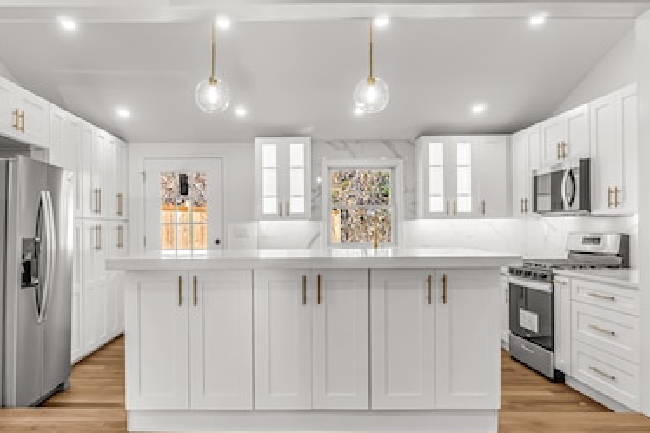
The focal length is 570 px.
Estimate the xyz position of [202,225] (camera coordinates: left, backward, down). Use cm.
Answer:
(146, -661, 11)

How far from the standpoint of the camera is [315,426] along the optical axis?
3154 millimetres

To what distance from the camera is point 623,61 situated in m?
4.88

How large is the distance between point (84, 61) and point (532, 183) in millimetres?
4334

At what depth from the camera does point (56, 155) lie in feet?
15.2

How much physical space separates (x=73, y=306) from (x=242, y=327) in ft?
7.91

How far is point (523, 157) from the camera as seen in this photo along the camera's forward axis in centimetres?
592

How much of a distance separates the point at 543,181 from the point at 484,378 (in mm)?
2817

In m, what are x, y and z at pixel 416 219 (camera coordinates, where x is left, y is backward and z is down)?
(-1.00, -6.41, 0.04)

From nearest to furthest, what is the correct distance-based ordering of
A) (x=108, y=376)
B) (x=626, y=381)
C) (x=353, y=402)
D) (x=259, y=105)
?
(x=353, y=402)
(x=626, y=381)
(x=108, y=376)
(x=259, y=105)

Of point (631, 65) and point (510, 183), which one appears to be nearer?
point (631, 65)

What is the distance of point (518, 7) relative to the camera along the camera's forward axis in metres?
3.45

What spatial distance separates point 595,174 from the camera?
471 centimetres

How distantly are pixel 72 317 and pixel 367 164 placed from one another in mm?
3523

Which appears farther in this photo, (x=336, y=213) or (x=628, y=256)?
(x=336, y=213)

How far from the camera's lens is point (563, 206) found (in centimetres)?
500

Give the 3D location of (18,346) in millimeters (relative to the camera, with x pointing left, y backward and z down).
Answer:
(1973, -3477, 837)

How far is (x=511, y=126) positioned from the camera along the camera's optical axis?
6.23 m

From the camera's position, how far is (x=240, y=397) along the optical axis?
3.11 m

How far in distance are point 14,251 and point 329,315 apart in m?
2.05

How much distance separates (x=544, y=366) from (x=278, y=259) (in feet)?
9.13

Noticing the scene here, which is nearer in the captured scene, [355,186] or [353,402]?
[353,402]

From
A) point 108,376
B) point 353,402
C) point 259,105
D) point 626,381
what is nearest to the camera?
point 353,402
